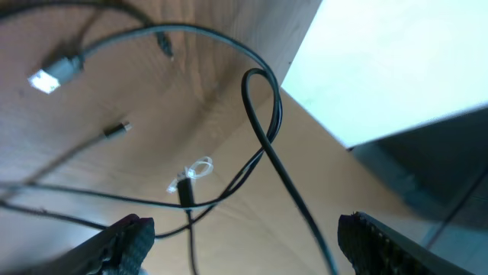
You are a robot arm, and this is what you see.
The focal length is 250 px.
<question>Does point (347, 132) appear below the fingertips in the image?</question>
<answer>No.</answer>
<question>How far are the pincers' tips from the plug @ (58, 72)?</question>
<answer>About 16.9 centimetres.</answer>
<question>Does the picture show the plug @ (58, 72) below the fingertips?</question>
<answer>No.</answer>
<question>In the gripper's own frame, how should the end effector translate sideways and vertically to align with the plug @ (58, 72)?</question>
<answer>13.0 centimetres to the left, 3.8 centimetres up.</answer>
